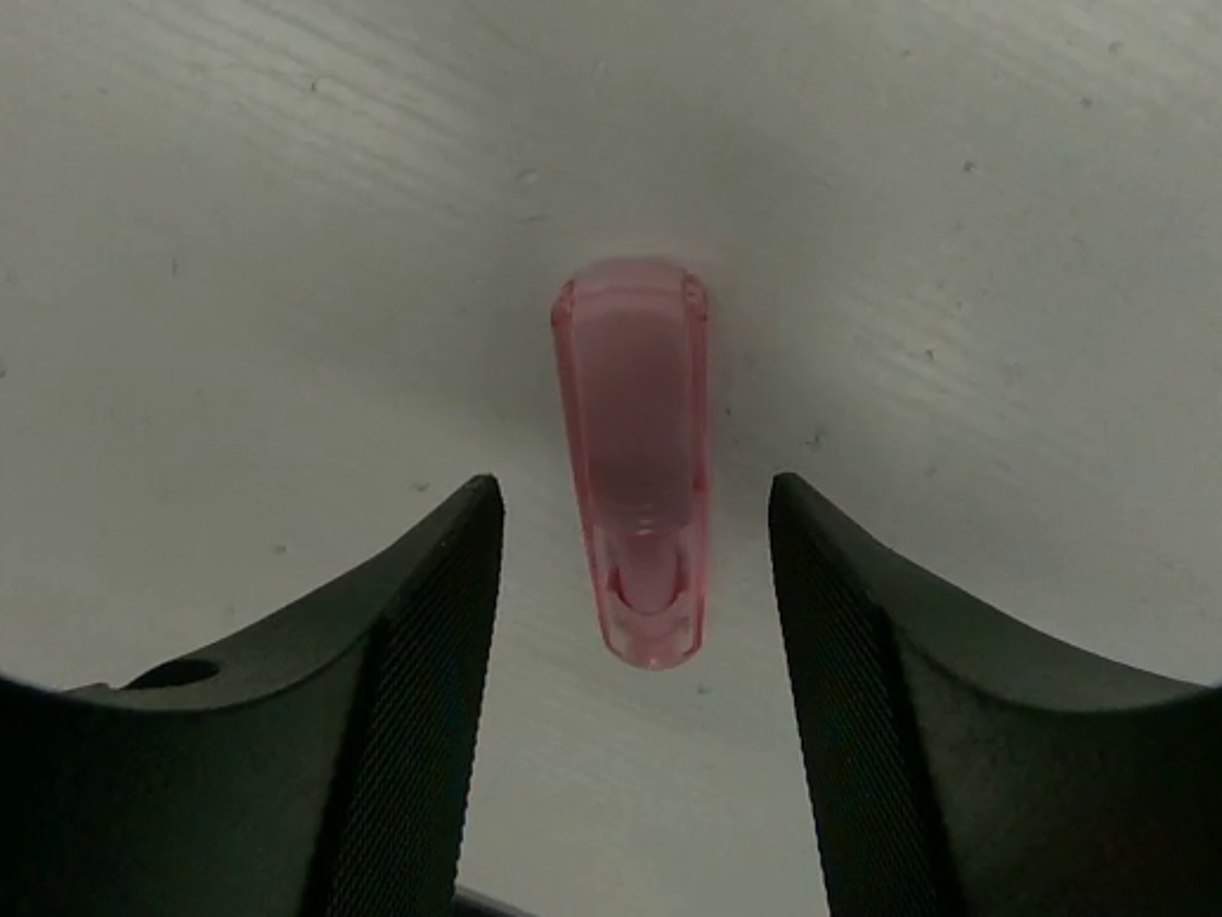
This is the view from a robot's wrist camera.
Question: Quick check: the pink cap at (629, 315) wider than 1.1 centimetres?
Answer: yes

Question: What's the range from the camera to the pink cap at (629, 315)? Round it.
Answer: 0.15 metres

